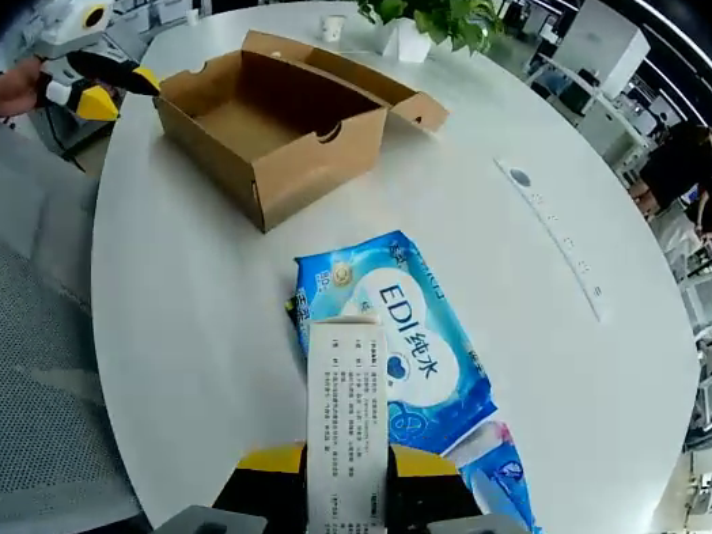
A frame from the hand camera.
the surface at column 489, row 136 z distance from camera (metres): 0.44
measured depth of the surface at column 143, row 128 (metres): 0.35
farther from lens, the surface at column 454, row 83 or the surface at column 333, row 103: surface at column 454, row 83
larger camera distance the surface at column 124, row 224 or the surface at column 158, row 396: surface at column 124, row 224
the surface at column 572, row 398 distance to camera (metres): 0.23
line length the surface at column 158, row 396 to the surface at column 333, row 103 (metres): 0.35
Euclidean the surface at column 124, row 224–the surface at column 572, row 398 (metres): 0.55
